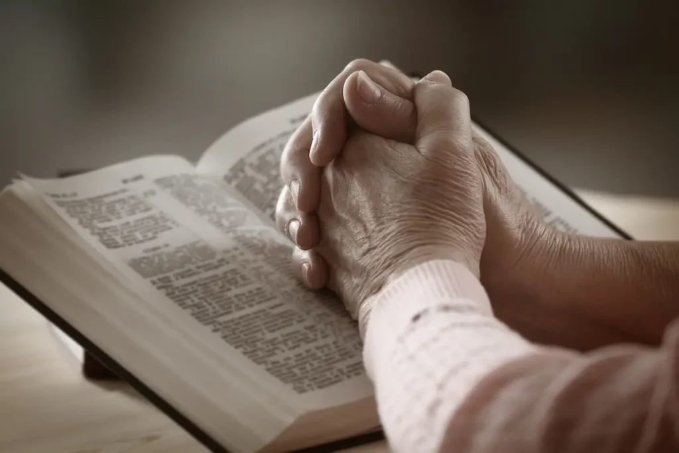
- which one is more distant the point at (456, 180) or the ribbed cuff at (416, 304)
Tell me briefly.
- That's the point at (456, 180).
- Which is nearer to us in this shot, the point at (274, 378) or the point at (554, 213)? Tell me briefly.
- The point at (274, 378) is closest.
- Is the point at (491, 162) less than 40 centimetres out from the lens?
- no
